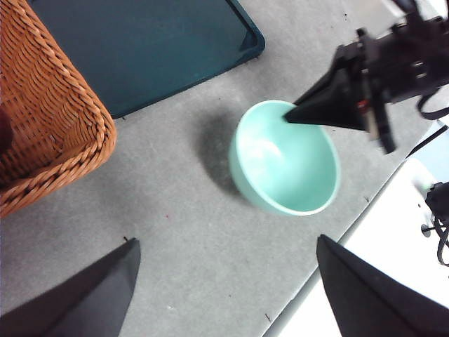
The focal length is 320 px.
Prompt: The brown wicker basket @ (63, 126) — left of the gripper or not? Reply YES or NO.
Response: YES

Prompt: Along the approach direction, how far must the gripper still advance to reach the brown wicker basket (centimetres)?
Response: 16.1

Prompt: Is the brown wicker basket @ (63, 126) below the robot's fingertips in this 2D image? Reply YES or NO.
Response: NO

